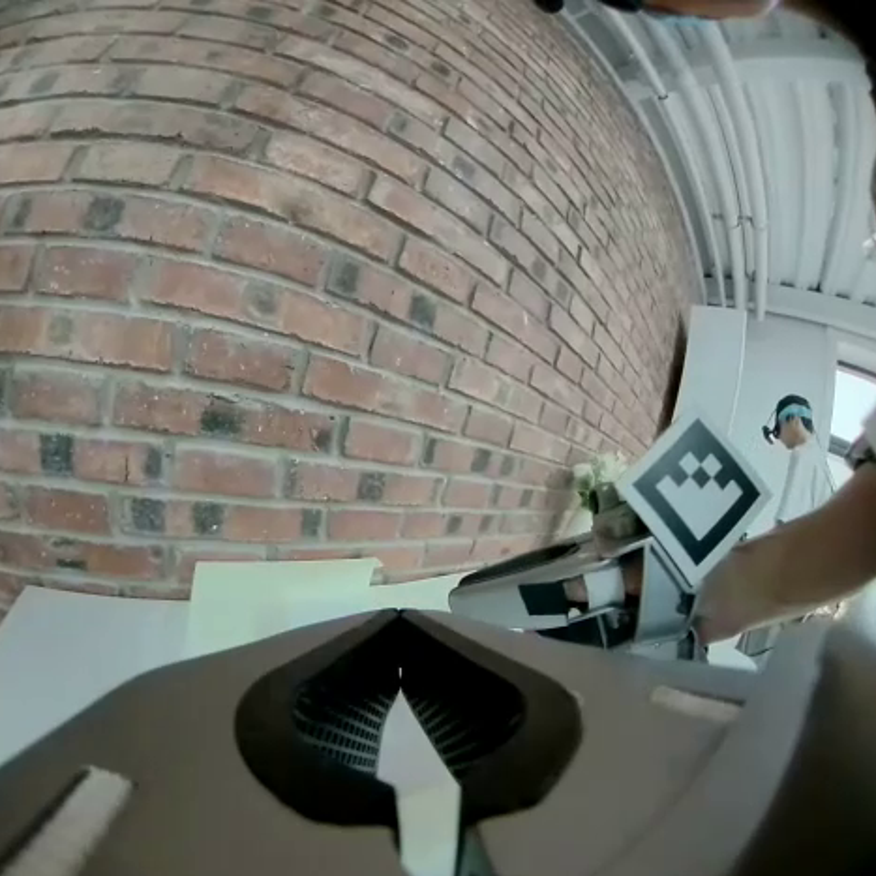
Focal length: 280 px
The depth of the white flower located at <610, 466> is 0.547 m.
